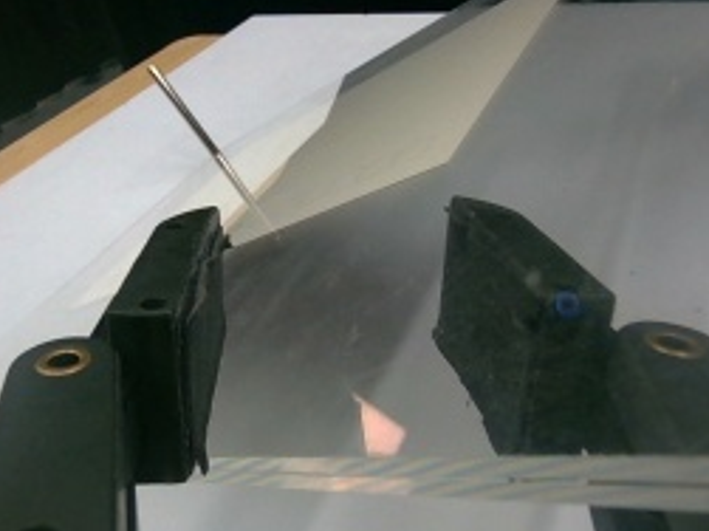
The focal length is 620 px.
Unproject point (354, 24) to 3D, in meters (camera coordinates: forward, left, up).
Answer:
(0.575, 0.002, 0.222)

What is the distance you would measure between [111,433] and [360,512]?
5.62 inches

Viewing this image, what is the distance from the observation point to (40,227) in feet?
1.168

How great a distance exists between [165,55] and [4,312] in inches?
16.46

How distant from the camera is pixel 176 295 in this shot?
3.29 inches

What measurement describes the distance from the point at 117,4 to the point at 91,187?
4.071 feet

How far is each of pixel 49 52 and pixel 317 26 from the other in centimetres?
215.9

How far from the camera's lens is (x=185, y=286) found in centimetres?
8.7

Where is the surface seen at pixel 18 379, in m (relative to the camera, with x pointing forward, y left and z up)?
(0.071, 0.041, -0.014)

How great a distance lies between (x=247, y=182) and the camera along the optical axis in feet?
1.192

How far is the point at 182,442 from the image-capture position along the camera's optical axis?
0.083 meters

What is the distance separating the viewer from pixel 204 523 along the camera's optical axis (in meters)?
0.192

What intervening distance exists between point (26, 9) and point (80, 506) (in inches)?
102.63

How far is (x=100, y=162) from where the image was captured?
16.37 inches

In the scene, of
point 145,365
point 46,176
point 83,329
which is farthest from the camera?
point 46,176

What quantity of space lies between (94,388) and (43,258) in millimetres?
297

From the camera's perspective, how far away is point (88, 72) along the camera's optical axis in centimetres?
251.6

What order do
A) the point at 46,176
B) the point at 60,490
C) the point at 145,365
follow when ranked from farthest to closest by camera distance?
the point at 46,176, the point at 145,365, the point at 60,490

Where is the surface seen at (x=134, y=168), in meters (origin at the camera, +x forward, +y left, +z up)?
(0.403, 0.148, 0.065)

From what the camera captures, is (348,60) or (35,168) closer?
(35,168)

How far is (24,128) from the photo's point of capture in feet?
7.173

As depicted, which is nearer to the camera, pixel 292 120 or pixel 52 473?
pixel 52 473
